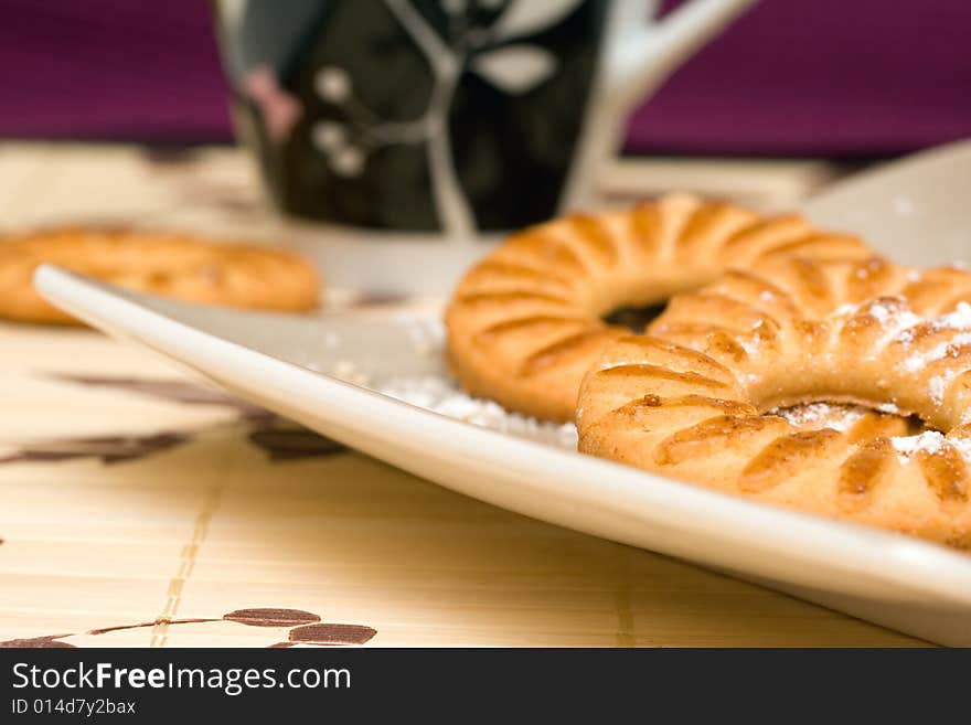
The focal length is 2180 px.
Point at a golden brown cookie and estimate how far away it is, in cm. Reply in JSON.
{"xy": [597, 277], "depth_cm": 32.4}
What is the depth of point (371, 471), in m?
0.312
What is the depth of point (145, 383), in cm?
35.4
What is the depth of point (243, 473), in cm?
31.0
